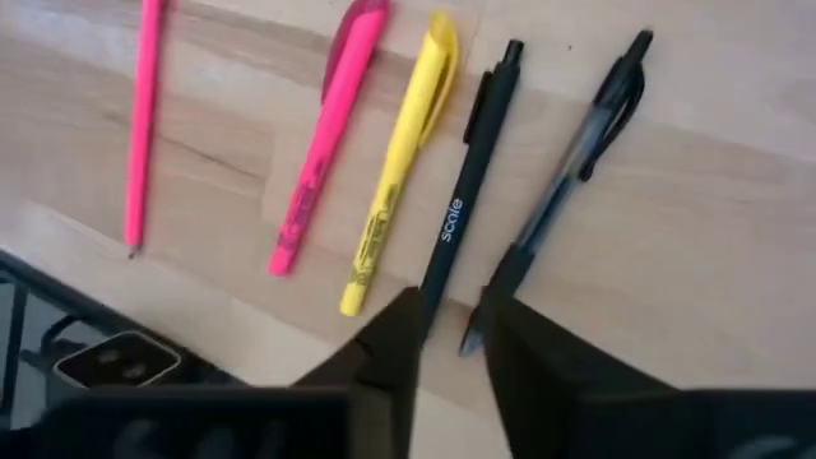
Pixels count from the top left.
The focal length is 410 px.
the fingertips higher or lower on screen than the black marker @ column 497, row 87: Lower
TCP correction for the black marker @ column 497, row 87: Right by 0.9 in, then up by 2.0 in
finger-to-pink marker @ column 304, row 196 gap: 4.2 in
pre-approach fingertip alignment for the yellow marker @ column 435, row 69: Left by 0.0 in, then up by 2.3 in
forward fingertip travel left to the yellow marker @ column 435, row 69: 3.2 in
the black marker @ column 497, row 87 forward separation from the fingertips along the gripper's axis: 3.0 in
